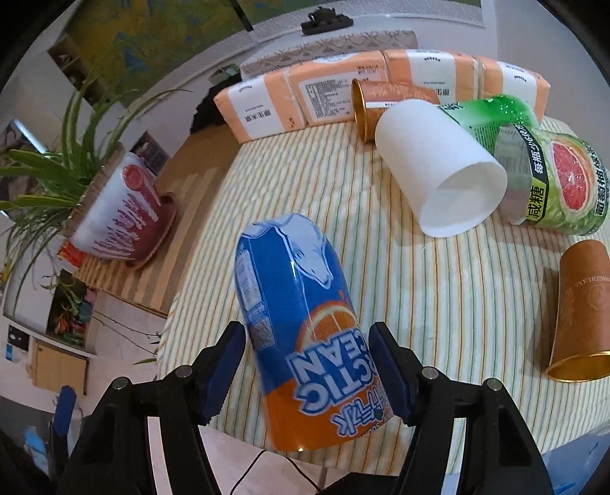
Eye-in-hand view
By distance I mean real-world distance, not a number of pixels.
est. distance the point at <292, 348> to the point at <356, 216>: 13.0 centimetres
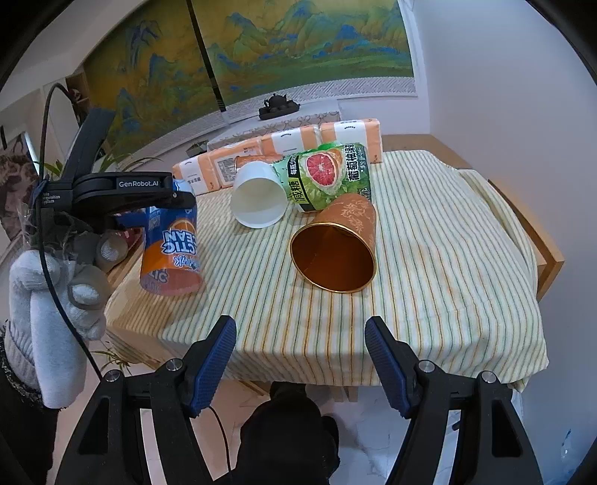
est. distance the point at <422, 202> to the point at <212, 414>: 109.2 centimetres
